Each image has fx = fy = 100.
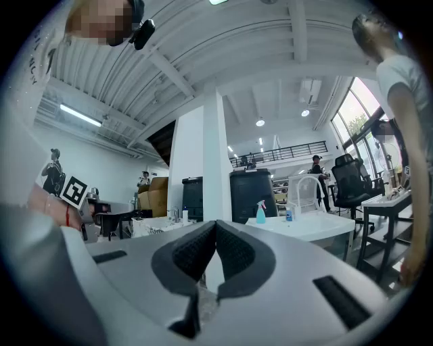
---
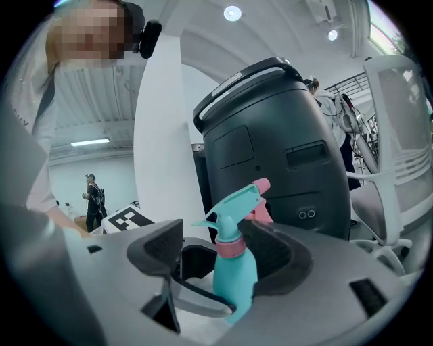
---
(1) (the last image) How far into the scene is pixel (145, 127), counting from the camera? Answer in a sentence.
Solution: Pixel (145, 127) appears at a camera distance of 1.1 ft.
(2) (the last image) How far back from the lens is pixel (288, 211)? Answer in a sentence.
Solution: Pixel (288, 211) sits 0.8 ft from the camera.
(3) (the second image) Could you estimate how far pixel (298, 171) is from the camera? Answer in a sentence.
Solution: The depth of pixel (298, 171) is 0.8 ft.
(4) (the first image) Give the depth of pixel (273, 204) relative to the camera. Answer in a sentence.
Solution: Looking through the camera, pixel (273, 204) is about 3.4 ft away.
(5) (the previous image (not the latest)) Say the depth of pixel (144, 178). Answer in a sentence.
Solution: The z-distance from the camera to pixel (144, 178) is 10.6 ft.
